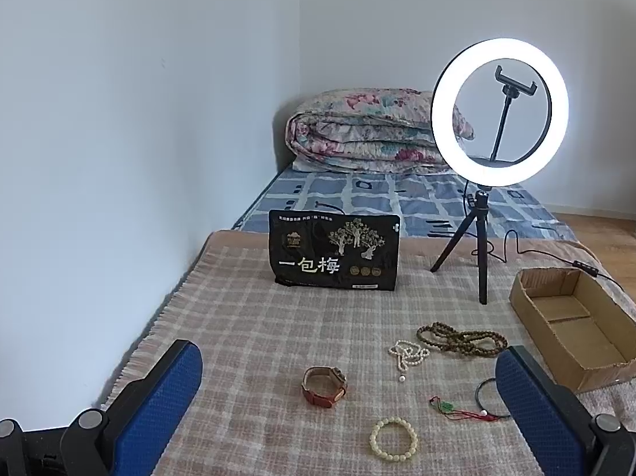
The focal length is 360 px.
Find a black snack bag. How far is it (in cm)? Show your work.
Position in the image: (316, 248)
Edges: (268, 246), (397, 253)
Apparent size = sqrt((397 - 268)^2 + (253 - 246)^2) = 129 px
True size ≈ 23.4 cm
Depth = focal length * true size / apparent size = 360 * 23.4 / 129 = 65.3 cm
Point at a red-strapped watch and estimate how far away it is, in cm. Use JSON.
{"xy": [323, 378], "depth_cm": 46.6}
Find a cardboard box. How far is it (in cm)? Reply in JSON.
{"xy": [591, 344], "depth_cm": 48.3}
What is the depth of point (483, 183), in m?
0.58
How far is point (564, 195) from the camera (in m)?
1.87
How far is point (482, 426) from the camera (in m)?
0.38
